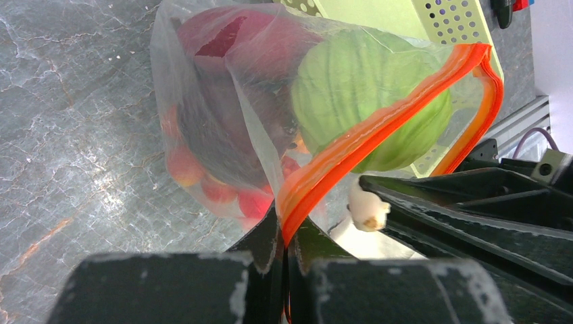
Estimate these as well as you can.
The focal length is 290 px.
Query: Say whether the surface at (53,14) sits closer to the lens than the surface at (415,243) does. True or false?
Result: false
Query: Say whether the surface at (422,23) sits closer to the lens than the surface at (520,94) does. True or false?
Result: true
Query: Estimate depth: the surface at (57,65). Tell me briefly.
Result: Approximately 0.257 m.
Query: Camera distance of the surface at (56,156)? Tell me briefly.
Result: Depth: 0.266 m.
